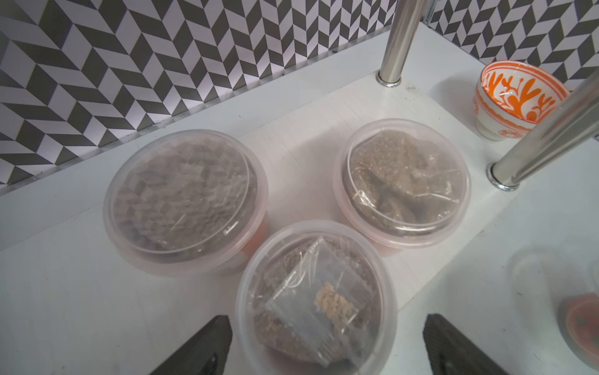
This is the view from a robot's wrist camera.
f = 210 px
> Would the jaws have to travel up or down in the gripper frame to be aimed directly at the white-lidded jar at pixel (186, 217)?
up
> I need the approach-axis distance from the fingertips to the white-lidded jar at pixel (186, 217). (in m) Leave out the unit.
0.028
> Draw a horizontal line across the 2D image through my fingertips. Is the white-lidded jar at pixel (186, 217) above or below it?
above
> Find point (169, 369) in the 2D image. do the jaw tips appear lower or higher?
higher
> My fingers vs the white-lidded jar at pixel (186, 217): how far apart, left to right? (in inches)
2.6 to the left
